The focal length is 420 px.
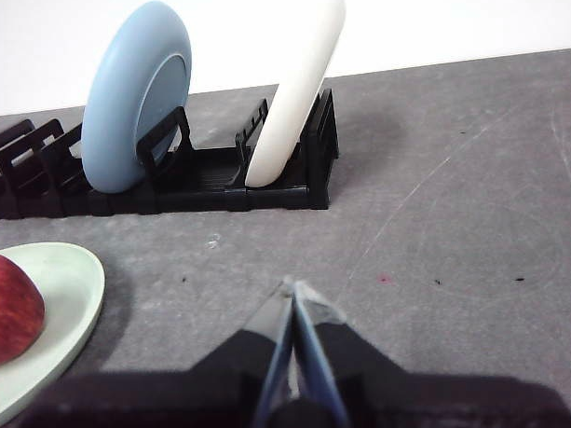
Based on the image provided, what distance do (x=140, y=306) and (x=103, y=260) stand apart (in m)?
0.085

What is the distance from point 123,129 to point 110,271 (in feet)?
0.408

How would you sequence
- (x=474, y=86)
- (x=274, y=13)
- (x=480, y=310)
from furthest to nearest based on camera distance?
(x=274, y=13), (x=474, y=86), (x=480, y=310)

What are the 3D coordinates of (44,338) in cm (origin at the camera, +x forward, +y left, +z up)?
(31.1, 17.5, -9.0)

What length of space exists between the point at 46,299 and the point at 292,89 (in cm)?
26.2

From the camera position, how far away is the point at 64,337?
308mm

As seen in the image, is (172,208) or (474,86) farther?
(474,86)

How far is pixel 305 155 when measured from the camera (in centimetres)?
36.9

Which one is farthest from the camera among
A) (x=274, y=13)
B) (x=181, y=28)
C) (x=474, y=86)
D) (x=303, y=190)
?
(x=274, y=13)

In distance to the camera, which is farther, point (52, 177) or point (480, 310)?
point (52, 177)

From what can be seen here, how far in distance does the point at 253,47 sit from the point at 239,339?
0.709 meters

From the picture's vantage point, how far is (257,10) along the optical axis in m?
0.692

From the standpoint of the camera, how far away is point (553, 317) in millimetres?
249

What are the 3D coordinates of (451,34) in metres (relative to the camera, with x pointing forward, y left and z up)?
(0.662, -0.263, 0.286)

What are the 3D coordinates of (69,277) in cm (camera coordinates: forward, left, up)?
(35.8, 18.1, -5.3)

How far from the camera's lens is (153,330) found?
302 millimetres

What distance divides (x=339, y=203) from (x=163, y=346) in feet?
0.652

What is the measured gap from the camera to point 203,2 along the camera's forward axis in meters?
0.698

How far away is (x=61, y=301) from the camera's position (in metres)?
0.344

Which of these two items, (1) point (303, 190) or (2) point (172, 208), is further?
(2) point (172, 208)

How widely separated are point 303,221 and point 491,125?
0.847ft

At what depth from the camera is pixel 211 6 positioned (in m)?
0.700

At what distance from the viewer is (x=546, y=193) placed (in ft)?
1.149
